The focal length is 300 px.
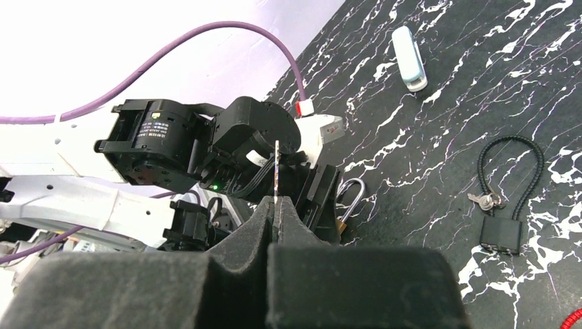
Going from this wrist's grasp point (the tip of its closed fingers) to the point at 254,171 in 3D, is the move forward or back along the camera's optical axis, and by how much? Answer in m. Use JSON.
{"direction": "forward", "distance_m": 0.137}

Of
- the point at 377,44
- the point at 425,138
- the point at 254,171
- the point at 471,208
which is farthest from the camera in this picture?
the point at 377,44

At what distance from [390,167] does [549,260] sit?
0.203 metres

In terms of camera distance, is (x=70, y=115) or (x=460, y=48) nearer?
(x=70, y=115)

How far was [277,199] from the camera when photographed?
0.443 feet

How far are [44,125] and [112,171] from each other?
3.01 inches

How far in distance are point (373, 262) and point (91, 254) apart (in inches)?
1.24

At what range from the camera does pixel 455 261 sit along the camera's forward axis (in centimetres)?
32.7

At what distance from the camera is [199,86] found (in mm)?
699

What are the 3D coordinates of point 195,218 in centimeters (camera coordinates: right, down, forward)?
(-15.3, 8.0, 47.1)

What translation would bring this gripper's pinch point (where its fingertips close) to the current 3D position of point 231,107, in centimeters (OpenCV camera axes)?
(-4.6, -7.2, 11.8)

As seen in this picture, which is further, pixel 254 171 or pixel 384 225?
pixel 384 225

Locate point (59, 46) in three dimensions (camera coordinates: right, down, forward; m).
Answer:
(-0.429, -0.224, 0.544)

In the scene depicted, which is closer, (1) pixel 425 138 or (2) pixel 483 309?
(2) pixel 483 309

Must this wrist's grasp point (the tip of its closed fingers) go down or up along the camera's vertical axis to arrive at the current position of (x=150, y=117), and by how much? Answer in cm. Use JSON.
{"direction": "up", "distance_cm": 6.3}

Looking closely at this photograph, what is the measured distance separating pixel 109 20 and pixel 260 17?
0.310 metres

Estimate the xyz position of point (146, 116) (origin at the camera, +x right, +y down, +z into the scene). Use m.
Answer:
(-0.134, -0.047, 0.273)

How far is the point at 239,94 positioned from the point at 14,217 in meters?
0.512

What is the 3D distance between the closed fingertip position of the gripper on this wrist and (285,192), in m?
0.187

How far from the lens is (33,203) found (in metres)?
0.348

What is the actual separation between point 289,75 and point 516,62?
1.493ft

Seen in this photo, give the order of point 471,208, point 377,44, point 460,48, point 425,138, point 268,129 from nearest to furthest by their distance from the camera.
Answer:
point 268,129
point 471,208
point 425,138
point 460,48
point 377,44

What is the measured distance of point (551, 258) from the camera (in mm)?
280

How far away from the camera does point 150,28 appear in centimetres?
59.7

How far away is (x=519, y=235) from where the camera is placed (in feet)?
0.948

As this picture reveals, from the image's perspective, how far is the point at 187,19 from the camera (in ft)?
2.032

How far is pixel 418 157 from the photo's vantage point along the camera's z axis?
41.2 cm
